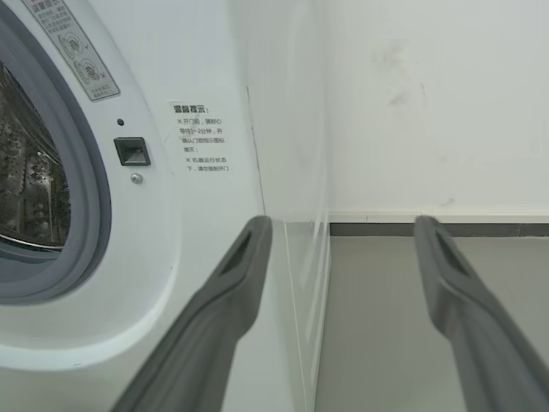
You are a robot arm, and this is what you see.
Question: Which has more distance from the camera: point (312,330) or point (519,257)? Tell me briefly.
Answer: Point (519,257) lies farther out.

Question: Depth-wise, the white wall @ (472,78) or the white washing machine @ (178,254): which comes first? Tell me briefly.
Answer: I'd say the white washing machine.

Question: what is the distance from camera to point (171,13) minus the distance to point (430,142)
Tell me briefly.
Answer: Depth difference is -0.596 m.

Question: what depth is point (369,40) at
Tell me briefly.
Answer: About 0.752 m from the camera.

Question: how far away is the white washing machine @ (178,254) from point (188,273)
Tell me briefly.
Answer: Straight line: 0.019 m.

